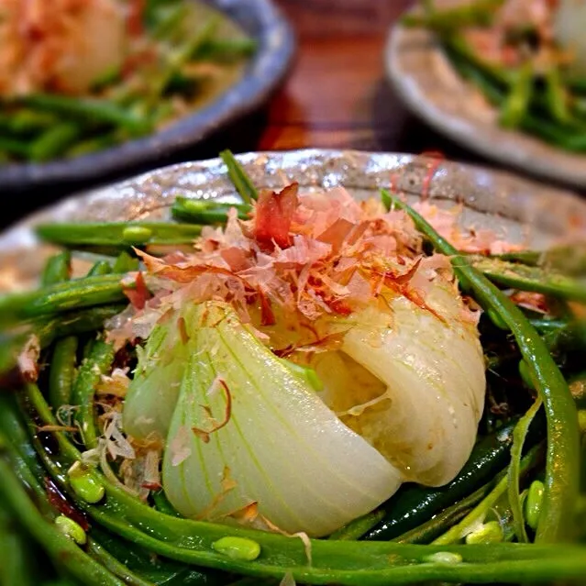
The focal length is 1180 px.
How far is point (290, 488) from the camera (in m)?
0.234
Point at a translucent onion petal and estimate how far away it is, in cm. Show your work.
Pixel: (262, 439)
Opposite edges: (185, 371), (356, 516)
Apparent size = √((356 − 185)² + (516 − 371)²) = 224 px
Physical size ≈ 4.5 cm
Depth = focal length × physical size / apparent size = 1180 × 4.5 / 224 = 23.7 cm
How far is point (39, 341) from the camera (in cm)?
27.5
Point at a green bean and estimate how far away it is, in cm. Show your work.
Pixel: (445, 496)
Opposite edges: (366, 538), (540, 423)
Apparent size = √((540 − 366)² + (538 − 423)²) = 209 px
Physical size ≈ 4.4 cm
Depth = focal length × physical size / apparent size = 1180 × 4.4 / 209 = 24.8 cm
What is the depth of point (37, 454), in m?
0.253
